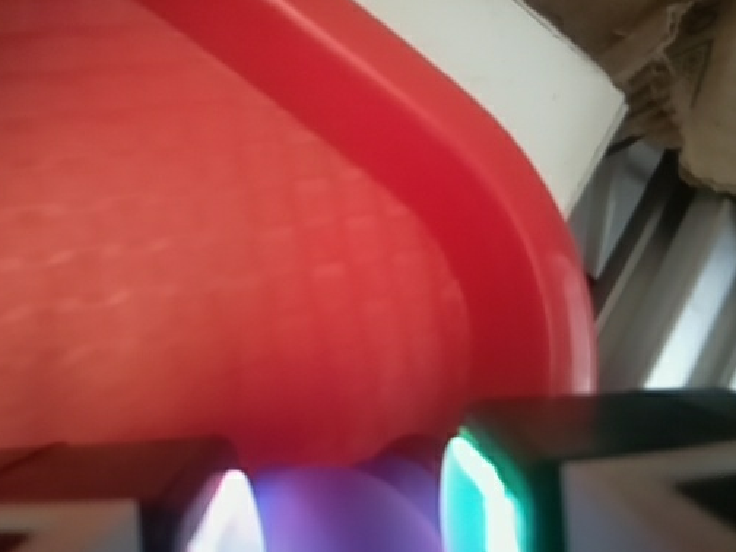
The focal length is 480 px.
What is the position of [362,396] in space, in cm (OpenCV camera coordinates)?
(-0.1, 2.2, 8.9)

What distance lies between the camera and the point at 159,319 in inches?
3.19

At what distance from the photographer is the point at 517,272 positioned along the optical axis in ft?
0.282

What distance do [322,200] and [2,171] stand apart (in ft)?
0.181

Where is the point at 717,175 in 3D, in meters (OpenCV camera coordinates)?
(0.072, -0.021, 0.097)

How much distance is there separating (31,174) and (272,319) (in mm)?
48

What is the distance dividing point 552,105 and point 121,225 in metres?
0.096

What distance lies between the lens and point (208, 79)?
0.289 ft

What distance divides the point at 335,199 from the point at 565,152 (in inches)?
2.27

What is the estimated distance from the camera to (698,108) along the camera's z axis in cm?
10.5

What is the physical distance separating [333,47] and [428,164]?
25mm

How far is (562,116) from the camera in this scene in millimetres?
114

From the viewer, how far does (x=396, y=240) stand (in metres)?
0.095

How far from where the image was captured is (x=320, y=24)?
7.8 cm

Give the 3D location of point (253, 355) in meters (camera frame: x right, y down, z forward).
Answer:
(-0.020, 0.014, 0.085)

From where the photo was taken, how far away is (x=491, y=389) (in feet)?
0.299

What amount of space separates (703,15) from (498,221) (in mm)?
91

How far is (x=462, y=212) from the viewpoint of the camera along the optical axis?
89 millimetres
